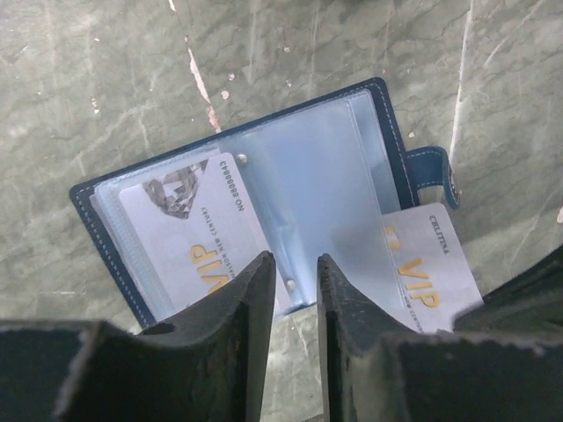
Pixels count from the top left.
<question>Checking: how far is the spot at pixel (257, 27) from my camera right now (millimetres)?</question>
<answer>176mm</answer>
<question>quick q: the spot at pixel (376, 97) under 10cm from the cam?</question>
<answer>No</answer>
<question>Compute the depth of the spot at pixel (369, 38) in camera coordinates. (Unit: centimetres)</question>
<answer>18.0cm</answer>
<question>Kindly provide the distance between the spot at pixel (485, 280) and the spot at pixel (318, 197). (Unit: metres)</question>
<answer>0.115m</answer>
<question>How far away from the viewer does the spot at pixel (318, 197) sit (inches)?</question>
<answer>7.6in</answer>
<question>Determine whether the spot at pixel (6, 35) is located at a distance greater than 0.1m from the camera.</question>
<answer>Yes</answer>
